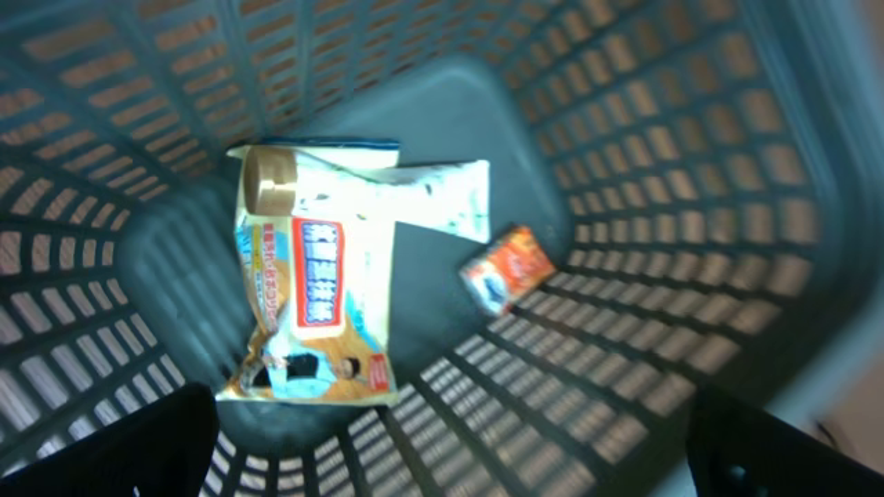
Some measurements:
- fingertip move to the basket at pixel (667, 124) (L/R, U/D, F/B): 6 in to the right, 1 in up and 10 in forward
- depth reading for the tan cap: 12 in
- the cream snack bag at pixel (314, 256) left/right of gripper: left
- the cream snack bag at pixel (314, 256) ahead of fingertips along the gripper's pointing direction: 9 in
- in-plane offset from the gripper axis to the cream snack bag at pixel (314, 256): 4 in to the left and 3 in down
